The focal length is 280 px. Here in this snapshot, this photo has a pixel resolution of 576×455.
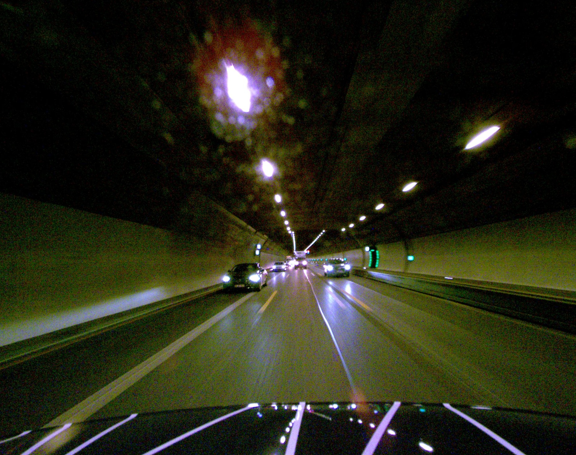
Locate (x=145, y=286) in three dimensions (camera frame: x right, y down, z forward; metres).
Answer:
(-5.26, 2.22, 10.55)

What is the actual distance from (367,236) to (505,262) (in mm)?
23651

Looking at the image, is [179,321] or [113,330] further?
[179,321]

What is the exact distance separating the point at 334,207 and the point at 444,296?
11.3 metres

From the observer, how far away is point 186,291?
13.8 metres

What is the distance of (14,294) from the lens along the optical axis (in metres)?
5.97

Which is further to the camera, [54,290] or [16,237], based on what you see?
[54,290]

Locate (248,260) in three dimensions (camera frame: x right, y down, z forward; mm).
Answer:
(-4348, 3818, 31932)

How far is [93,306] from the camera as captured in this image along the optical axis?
787 cm

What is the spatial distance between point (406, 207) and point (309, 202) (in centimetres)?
629

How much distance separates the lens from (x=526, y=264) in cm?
1156

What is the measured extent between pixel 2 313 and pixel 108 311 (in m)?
2.81

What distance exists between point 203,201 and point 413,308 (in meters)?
10.8

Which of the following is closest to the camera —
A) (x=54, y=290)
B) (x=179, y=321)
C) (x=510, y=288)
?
(x=54, y=290)

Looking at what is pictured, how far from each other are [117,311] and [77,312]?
4.55 feet

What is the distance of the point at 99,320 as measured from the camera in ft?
25.7

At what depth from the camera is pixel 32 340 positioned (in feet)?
19.3

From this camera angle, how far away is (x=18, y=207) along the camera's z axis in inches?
244

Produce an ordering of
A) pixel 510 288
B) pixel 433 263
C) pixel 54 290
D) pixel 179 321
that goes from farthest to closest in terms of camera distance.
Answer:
1. pixel 433 263
2. pixel 510 288
3. pixel 179 321
4. pixel 54 290

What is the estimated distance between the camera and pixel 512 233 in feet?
40.6

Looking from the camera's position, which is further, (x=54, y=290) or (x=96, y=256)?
(x=96, y=256)

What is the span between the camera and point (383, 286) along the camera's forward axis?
50.7 feet

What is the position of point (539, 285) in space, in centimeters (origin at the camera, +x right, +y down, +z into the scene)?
(1022, 232, 1061)
